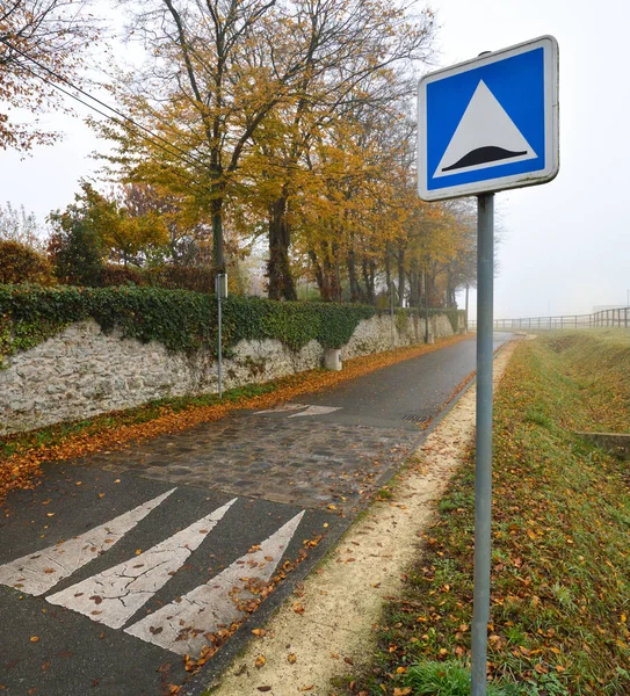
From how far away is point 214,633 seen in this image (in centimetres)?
259

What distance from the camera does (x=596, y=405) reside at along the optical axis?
11383 mm

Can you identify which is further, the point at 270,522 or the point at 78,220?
the point at 78,220

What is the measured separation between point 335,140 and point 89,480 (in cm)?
1226

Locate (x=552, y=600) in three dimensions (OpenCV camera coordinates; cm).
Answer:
(170, 181, 292)

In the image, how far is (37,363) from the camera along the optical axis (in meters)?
6.76

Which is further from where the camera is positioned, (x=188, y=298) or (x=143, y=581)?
(x=188, y=298)

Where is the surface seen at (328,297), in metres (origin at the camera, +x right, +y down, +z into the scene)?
(0.68, -2.46, 19.86)

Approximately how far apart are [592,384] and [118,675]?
1529 centimetres

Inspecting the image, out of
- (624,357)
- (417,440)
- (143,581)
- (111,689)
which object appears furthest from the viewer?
(624,357)

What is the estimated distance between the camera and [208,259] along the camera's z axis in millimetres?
26031

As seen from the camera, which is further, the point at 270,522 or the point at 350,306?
the point at 350,306

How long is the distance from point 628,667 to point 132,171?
13523mm

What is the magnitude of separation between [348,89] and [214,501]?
12.3m

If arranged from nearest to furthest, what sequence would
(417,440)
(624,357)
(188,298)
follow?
(417,440) < (188,298) < (624,357)

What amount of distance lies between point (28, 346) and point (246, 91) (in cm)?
829

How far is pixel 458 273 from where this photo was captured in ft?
143

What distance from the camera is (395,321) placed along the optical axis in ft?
80.8

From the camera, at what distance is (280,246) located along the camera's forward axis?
52.4 ft

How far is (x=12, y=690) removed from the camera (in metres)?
2.20

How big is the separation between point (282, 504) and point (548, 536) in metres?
2.58

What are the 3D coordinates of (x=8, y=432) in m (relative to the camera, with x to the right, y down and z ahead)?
(-4.80, 1.32, 6.39)

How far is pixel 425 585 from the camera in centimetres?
304
